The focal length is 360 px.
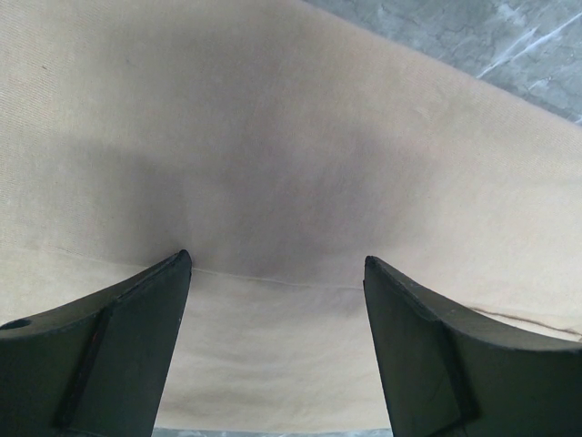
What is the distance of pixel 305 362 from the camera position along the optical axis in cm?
21.1

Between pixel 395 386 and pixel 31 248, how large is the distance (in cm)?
14.5

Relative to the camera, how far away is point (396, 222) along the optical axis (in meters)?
0.171

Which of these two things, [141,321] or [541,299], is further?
[541,299]

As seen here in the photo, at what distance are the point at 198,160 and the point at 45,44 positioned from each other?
2.28 inches

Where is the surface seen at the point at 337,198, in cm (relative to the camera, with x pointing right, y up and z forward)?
(2.1, 1.0, 15.8)

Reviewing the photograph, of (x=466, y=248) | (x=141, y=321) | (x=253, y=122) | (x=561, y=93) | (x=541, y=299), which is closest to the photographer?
(x=141, y=321)

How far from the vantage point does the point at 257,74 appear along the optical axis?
0.125 m

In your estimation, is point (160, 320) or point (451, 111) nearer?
point (160, 320)

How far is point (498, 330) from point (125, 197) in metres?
0.129

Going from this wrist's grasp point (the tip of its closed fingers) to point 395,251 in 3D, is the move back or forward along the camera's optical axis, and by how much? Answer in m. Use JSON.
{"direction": "forward", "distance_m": 0.031}

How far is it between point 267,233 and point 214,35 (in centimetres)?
8.1

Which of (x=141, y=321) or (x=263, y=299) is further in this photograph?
(x=263, y=299)

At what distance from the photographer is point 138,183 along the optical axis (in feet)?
0.446

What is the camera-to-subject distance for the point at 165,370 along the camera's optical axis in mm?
123

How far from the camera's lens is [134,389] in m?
0.099

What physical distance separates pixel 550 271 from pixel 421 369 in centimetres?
18.1

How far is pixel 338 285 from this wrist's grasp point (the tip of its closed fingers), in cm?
5.0

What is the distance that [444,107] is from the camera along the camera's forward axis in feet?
0.478

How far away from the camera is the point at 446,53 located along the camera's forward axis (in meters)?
0.134

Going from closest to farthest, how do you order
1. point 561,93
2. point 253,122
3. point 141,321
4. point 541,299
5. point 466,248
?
1. point 141,321
2. point 253,122
3. point 561,93
4. point 466,248
5. point 541,299

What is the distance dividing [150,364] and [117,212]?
0.062 m

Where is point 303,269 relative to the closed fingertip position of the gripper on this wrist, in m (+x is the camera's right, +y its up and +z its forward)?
(0.013, -0.006, 0.025)

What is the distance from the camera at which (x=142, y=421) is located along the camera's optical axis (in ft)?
0.342

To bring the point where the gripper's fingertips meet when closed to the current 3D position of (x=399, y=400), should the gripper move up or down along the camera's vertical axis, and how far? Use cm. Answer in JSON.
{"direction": "down", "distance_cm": 3.4}

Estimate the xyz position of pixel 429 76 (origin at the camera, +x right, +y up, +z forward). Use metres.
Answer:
(0.054, 0.056, 0.138)

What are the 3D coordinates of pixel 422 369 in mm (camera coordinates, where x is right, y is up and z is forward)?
(32, -36, 85)
